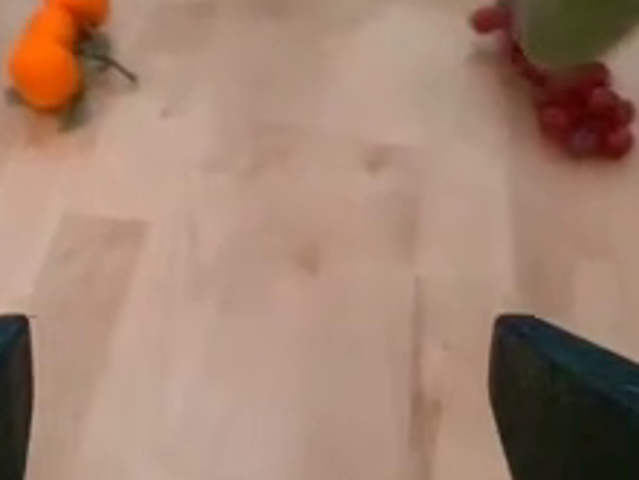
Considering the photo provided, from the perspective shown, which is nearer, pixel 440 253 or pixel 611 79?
pixel 440 253

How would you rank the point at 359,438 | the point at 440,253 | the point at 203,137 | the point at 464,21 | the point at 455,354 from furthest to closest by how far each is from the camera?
the point at 464,21, the point at 203,137, the point at 440,253, the point at 455,354, the point at 359,438

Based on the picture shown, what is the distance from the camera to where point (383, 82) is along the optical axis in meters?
0.588

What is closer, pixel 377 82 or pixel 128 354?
pixel 128 354

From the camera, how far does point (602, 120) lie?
0.536 meters

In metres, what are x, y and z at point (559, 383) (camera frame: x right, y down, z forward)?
(0.022, 0.013, 0.094)

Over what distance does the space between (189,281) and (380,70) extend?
20.8 centimetres

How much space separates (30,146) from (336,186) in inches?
7.17

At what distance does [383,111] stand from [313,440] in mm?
230

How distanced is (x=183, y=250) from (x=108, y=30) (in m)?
0.213

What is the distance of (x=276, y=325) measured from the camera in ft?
1.488

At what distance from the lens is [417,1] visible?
65.5 centimetres

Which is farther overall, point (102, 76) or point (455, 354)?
point (102, 76)

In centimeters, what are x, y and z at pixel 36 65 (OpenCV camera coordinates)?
(-16.7, -10.3, 53.3)

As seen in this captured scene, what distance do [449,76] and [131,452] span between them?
31.6cm

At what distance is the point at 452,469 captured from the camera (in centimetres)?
40.7

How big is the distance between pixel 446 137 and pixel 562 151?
0.063m

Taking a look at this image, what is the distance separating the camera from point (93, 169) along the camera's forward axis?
525mm

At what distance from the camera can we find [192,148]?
540mm

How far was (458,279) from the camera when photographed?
0.480 meters

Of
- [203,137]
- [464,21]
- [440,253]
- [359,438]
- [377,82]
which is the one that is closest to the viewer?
[359,438]

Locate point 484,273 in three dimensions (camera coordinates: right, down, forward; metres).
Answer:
(0.079, 0.016, 0.484)

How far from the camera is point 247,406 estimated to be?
0.421 meters
